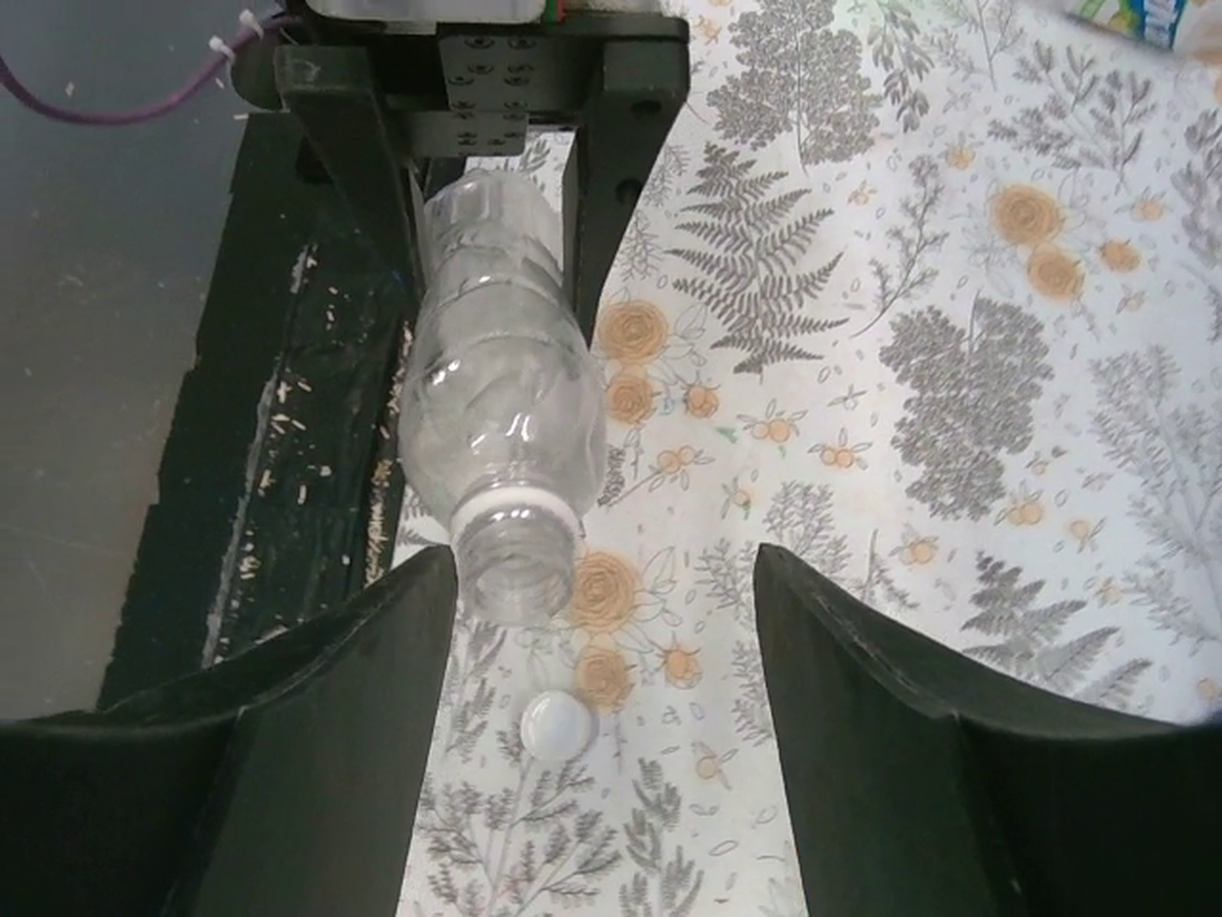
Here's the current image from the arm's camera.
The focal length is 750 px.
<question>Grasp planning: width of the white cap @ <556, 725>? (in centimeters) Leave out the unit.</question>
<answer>3.3</answer>
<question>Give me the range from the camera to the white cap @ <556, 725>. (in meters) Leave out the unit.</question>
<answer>0.361</answer>
